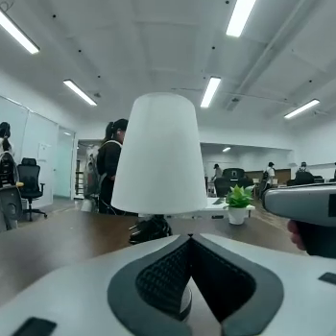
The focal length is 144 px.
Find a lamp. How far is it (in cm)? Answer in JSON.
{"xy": [160, 158], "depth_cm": 19.6}
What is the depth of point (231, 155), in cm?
539.3
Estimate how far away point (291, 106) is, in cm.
409.5
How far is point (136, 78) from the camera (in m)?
3.502
